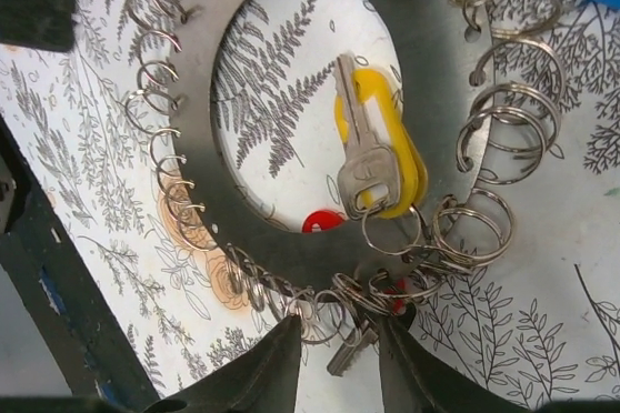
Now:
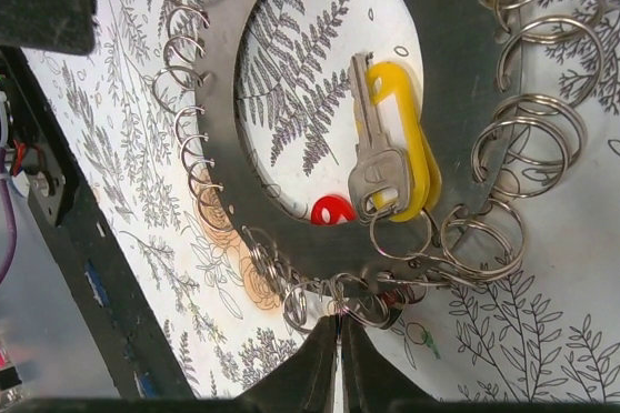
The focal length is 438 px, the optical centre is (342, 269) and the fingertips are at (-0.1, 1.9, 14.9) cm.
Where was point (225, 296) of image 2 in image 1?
[191, 298]
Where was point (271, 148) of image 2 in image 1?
[237, 151]
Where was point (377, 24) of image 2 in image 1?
[338, 35]
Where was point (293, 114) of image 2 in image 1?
[259, 119]
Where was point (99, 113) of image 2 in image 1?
[53, 116]
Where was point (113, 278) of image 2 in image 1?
[71, 284]
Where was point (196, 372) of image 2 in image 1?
[162, 376]
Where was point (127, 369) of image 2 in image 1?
[87, 377]
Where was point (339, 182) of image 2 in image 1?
[305, 183]
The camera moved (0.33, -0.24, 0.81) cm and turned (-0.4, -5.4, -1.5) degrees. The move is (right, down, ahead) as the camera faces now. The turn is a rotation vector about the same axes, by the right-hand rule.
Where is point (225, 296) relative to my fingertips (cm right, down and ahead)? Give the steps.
Same point in image 1: (191, 298)
Lens distortion: small
With the camera's turn undone = (191, 298) rotated by (0.4, 5.4, 1.5) degrees = (235, 291)
Shift in x = 235 - 225 = 10 px
Pixels from centre = 235 - 342 = -107 px
Depth = (focal length × move right - pixels from centre × move ahead) / shift = (438 × 0.33 - (-107) × 0.81) / 10 = (144.54 - (-86.67)) / 10 = 231.21 / 10 = 23.1 cm
Right of the camera = (x - centre x) × depth / focal length = (225 - 342) × 23.1 / 438 = -6.2 cm
Down from the camera = (y - centre y) × depth / focal length = (296 - 269) × 23.1 / 438 = 1.4 cm
Offset = (right, down, depth) - fingertips = (-6.2, 1.4, 23.1) - (-0.1, 1.9, 14.9) = (-6.1, -0.5, 8.2) cm
If I closed now, would that point be between the fingertips? no
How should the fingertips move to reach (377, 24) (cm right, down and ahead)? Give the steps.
Same point in image 1: (338, 35)
Lens distortion: small
With the camera's turn undone = (338, 35) rotated by (0.4, 5.4, 1.5) degrees = (386, 31)
Shift in x = 386 - 377 = 9 px, too small to triangulate
Depth by eye ≈ 13.2 cm
Right of the camera = (x - centre x) × depth / focal length = (377 - 342) × 13.2 / 438 = 1.1 cm
Down from the camera = (y - centre y) × depth / focal length = (24 - 269) × 13.2 / 438 = -7.4 cm
Offset = (right, down, depth) - fingertips = (1.1, -7.4, 13.2) - (-0.1, 1.9, 14.9) = (1.2, -9.3, -1.7) cm
If I closed now, would that point be between the fingertips? no
